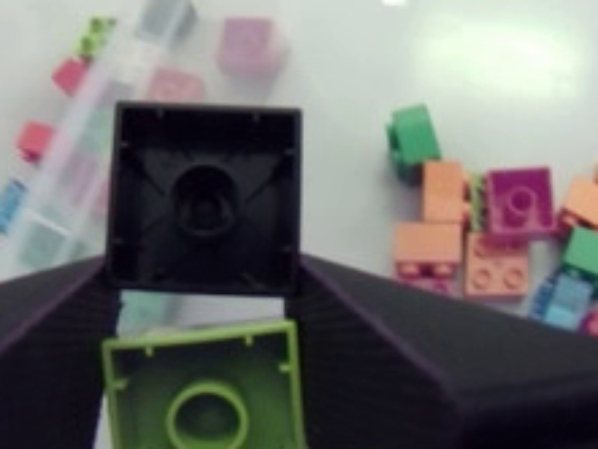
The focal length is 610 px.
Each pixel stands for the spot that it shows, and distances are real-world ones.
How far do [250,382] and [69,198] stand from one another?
0.097 metres

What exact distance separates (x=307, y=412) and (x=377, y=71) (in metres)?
0.290

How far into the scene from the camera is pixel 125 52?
17.7cm

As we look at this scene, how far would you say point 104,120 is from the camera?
0.176m

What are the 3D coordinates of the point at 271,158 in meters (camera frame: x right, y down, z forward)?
(-0.005, -0.012, 0.112)

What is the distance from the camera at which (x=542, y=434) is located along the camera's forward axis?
0.144ft

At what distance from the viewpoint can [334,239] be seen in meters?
0.330

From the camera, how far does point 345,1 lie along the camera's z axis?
14.83 inches

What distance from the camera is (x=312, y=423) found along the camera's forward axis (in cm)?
9.3

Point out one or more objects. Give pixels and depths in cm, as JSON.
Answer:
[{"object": "black brick", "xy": [204, 201], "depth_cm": 11.1}, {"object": "lime brick", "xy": [204, 428], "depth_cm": 9.9}]

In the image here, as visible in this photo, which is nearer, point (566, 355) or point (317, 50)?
point (566, 355)

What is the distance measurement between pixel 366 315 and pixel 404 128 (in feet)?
0.815

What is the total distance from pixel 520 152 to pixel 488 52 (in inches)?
2.62

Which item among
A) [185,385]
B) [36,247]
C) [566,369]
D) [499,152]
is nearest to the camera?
[566,369]

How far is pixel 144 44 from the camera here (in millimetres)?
184

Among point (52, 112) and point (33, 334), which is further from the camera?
point (52, 112)

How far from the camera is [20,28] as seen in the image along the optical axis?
0.332 meters

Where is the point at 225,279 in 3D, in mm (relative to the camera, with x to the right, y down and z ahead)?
(-13, 10, 110)
